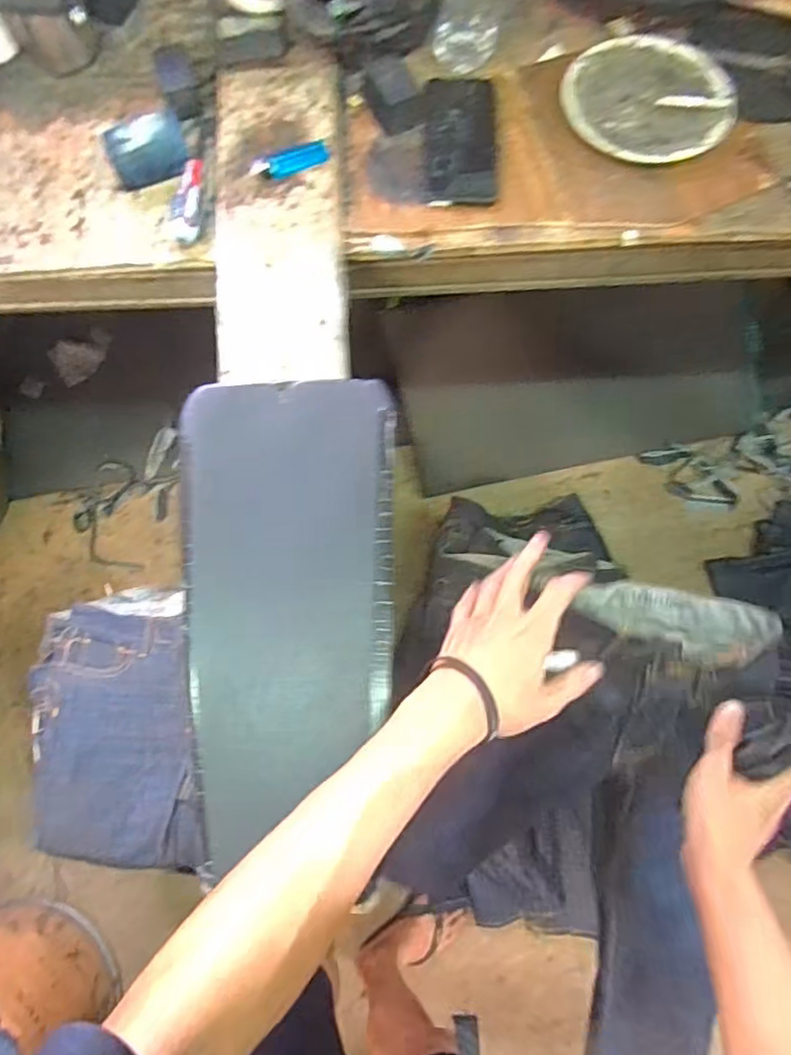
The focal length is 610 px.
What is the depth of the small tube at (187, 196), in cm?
64.3
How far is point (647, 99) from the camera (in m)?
0.651
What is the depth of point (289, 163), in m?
0.641
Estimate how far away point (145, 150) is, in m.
0.626
